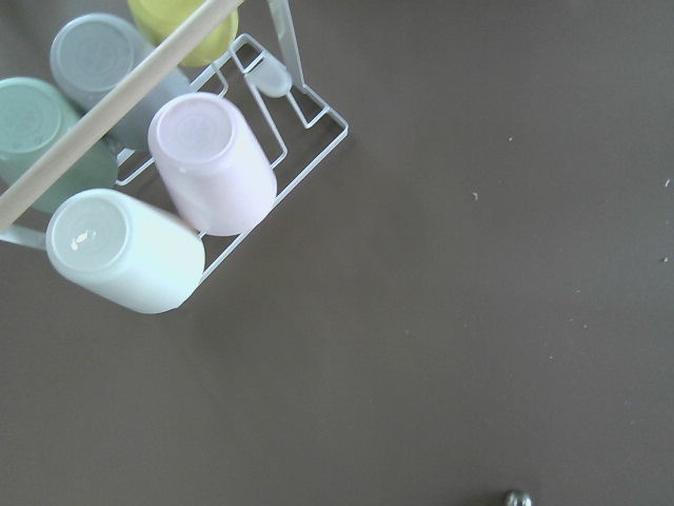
### Would you say the surface at (22,191) is behind the surface at (329,479), depth-wise, from the camera's view?
no

### Could you work out the distance between the surface at (563,373) and the surface at (222,39)?
approx. 383 millimetres

### So how far away from us is the surface at (477,44) in this picture?
approx. 455 millimetres

### Estimate the distance from the camera to the surface at (156,198).
approx. 438 millimetres

### For the surface at (99,229) and the surface at (222,39), which is farther from the camera?
the surface at (222,39)

### Compute the norm of the vector from the surface at (22,191) to the surface at (156,198).
approx. 176 millimetres

